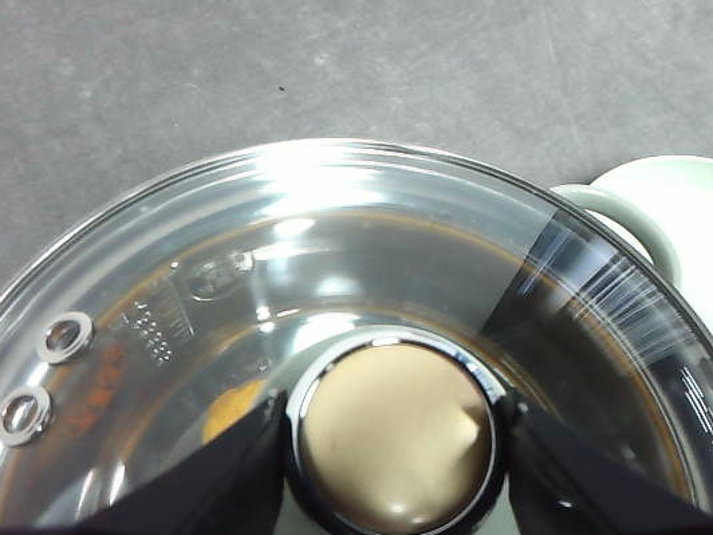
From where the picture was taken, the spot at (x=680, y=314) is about 20 centimeters away.
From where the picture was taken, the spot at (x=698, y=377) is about 19 centimeters away.
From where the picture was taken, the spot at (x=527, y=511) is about 10 centimeters away.
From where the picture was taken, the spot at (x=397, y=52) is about 47 centimeters away.
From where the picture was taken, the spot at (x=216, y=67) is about 45 centimeters away.
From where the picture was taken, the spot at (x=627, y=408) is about 21 centimeters away.
